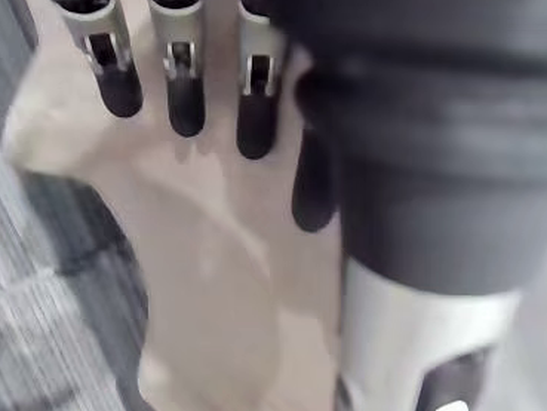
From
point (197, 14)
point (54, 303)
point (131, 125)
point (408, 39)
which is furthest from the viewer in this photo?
point (54, 303)

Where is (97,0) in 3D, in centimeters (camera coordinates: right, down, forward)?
(-4.5, -5.2, 10.8)

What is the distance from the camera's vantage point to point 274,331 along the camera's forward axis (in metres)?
0.23

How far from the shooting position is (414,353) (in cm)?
7.2

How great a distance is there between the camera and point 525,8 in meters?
0.05

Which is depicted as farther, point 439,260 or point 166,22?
point 166,22

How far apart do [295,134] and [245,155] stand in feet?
0.08

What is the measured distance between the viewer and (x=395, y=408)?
0.08m

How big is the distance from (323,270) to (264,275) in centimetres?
3.3

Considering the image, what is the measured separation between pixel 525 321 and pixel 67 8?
0.17 meters

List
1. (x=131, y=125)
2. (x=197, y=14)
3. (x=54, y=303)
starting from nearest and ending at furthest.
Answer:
(x=197, y=14), (x=131, y=125), (x=54, y=303)

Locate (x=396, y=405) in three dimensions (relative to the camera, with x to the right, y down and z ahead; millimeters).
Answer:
(20, 33, 78)

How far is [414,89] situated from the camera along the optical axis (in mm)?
56

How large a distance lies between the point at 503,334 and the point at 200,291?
5.72 inches

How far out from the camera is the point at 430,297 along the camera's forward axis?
67mm

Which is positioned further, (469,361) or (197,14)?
(197,14)

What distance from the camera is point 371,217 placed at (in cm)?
6.7

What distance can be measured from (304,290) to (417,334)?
14.0 cm

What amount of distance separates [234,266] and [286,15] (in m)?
0.17

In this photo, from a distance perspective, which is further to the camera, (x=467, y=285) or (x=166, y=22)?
(x=166, y=22)

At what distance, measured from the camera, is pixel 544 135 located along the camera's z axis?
56 mm

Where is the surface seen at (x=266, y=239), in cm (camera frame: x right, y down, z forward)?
(-0.4, 1.6, 21.1)

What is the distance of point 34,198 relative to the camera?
493 mm
